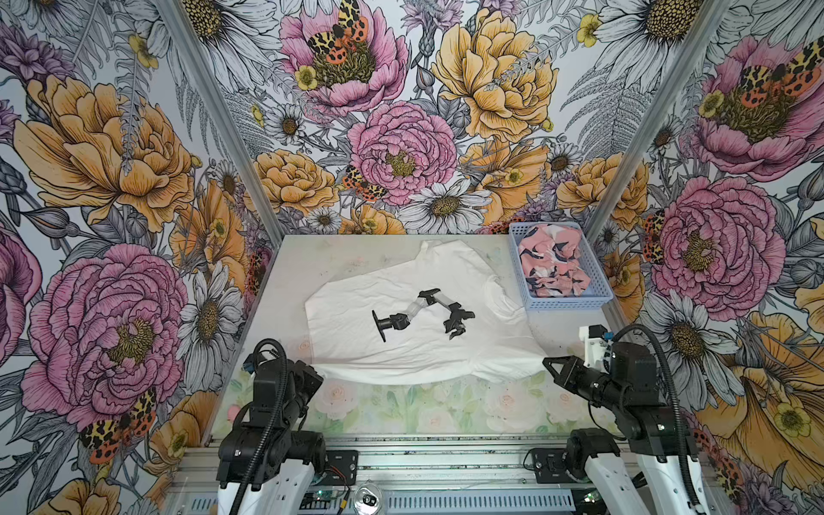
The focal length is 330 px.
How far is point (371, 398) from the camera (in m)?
0.86
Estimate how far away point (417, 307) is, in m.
1.03
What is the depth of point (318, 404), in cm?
85.1
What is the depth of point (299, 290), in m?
1.07
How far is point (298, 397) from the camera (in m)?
0.60
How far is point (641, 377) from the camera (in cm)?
52.7
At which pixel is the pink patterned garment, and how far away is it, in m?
(549, 253), 1.112 m
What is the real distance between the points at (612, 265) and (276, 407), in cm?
112.6
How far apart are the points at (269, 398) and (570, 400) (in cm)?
73.1
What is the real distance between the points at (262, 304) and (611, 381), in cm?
97.1
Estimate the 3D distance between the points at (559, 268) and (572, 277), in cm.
4.9
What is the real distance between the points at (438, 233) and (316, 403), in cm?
73.3
